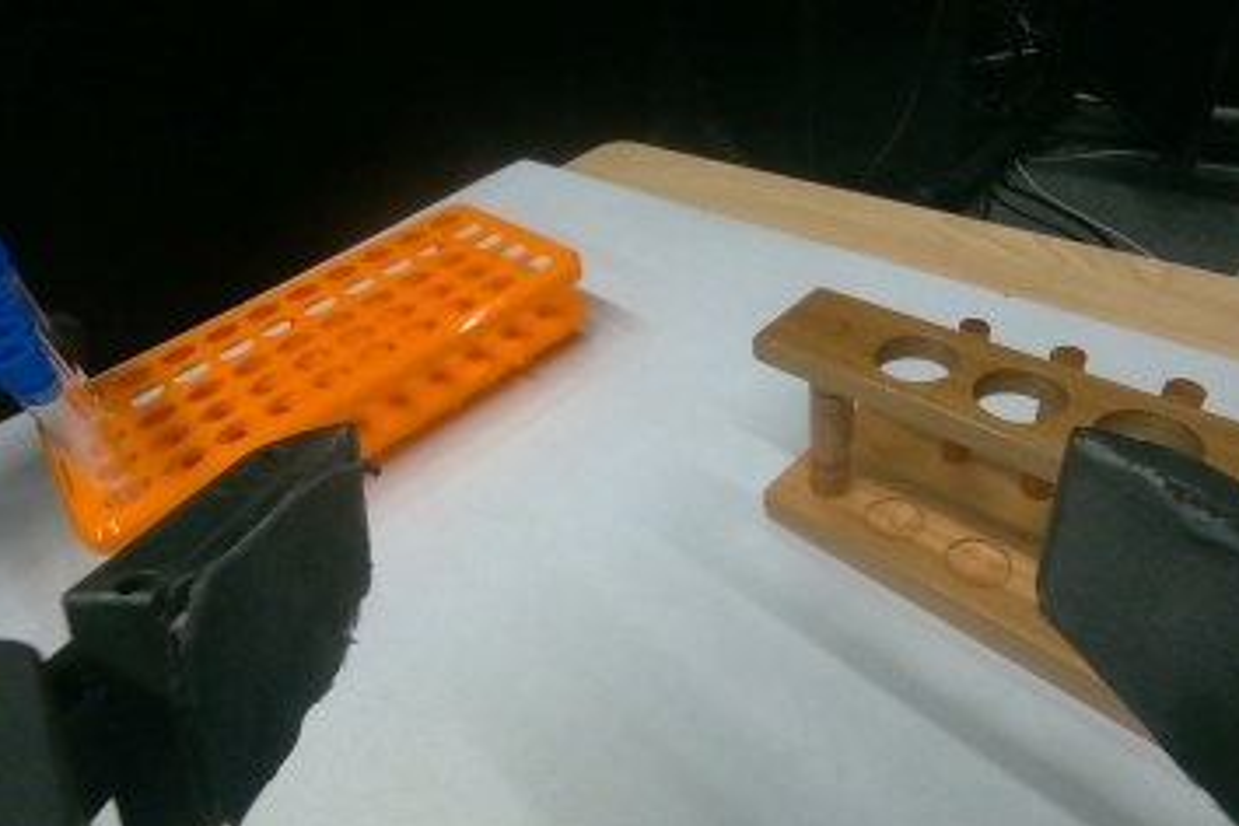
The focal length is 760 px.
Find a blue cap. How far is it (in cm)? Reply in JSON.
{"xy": [15, 362], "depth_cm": 24.4}
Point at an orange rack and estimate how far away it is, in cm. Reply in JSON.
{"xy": [386, 334], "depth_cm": 35.3}
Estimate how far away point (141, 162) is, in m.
0.91
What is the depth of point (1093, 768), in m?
0.20
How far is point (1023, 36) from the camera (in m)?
1.63
